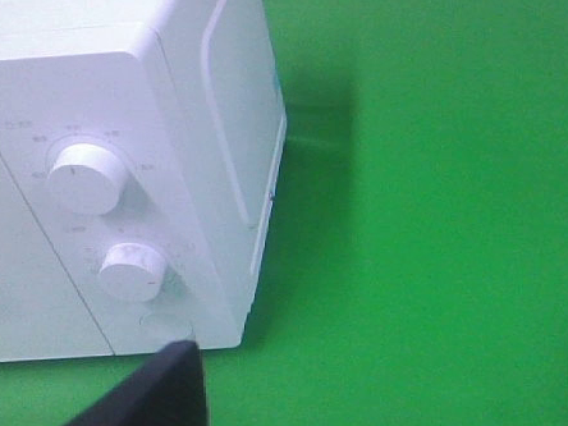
Q1. Is the microwave located at column 128, row 118 positioned less than 6.8 inches from the arm's fingertips? Reply YES or NO.
A1. NO

